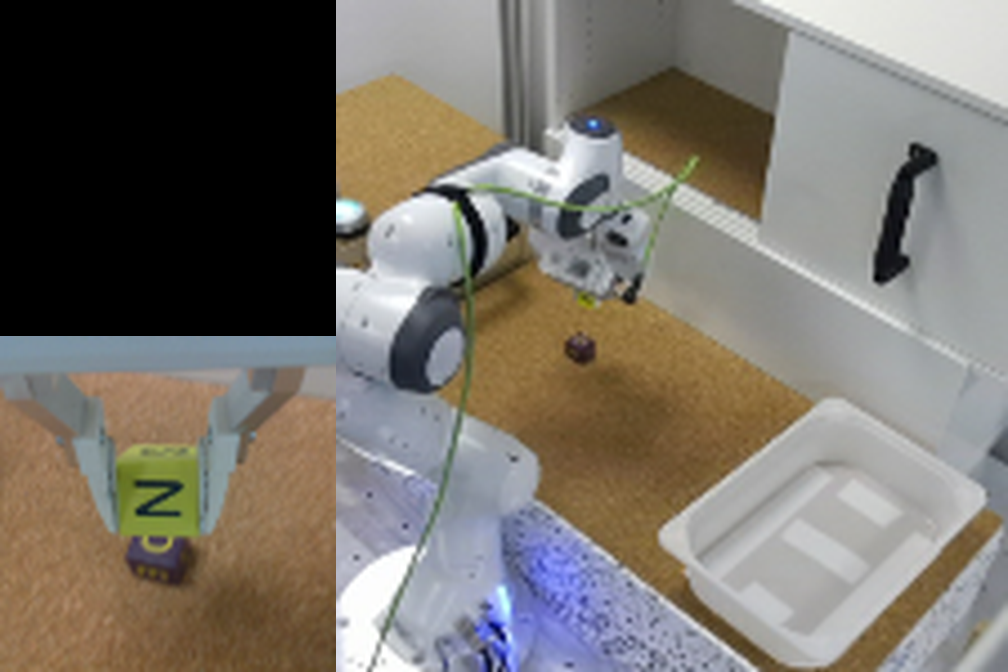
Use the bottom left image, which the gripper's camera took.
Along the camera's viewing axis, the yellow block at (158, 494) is 19.6 cm out.
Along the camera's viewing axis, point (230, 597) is 28.8 cm out.
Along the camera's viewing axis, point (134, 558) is 28.3 cm out.
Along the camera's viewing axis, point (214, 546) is 31.1 cm out.
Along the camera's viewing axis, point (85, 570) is 31.1 cm out.
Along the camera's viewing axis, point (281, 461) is 34.9 cm out.
